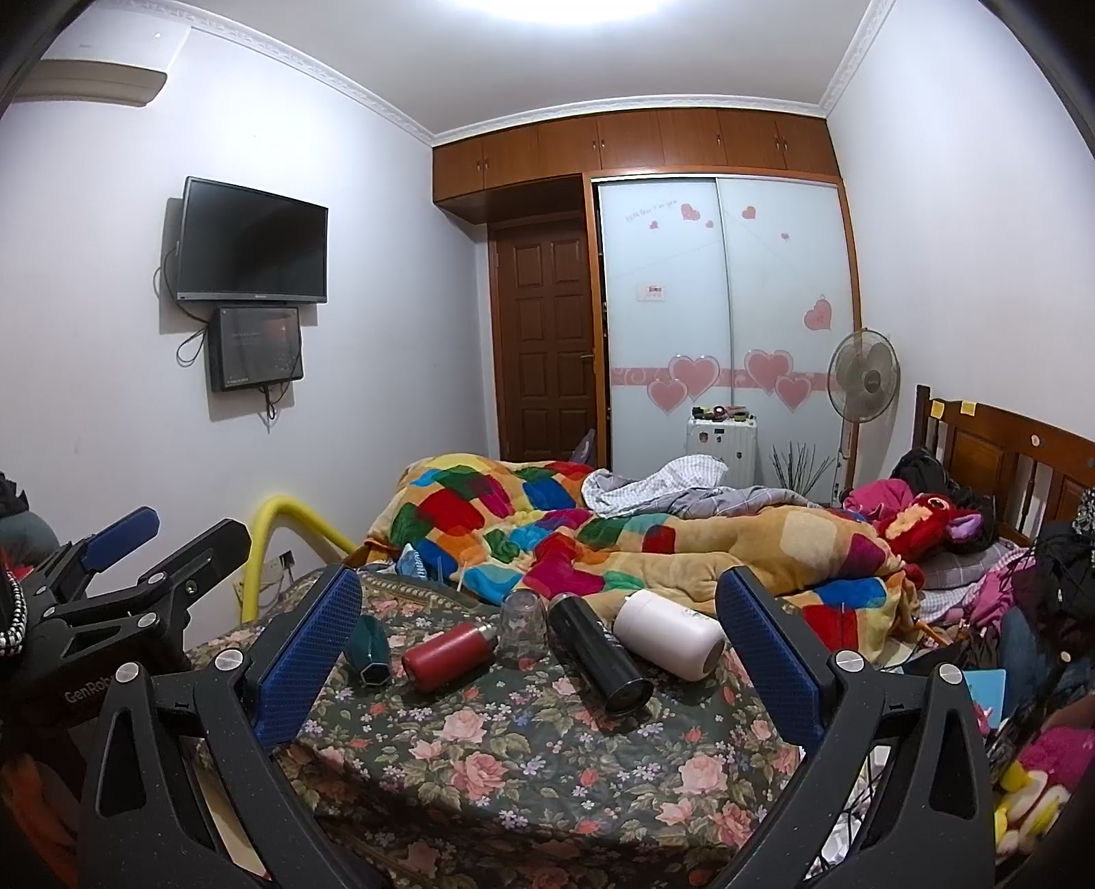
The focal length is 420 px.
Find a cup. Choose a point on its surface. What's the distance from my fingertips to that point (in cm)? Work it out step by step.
Where the fingertips would meet: at (537, 569), depth ≈ 12.9 cm
Cup: at (524, 619), depth ≈ 53.0 cm
Ahead = object depth - fingertip depth = 53.0 - 12.9 = 40.1 cm
Right of the fingertips ≈ -1.4 cm
Down from the fingertips ≈ 18.5 cm
Total distance = √(ahead² + right² + down²) = √(40.1² + (-1.4)² + 18.5²) = 44.2 cm
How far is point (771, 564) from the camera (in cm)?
74.4
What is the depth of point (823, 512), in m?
0.78
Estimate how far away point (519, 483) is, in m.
1.32
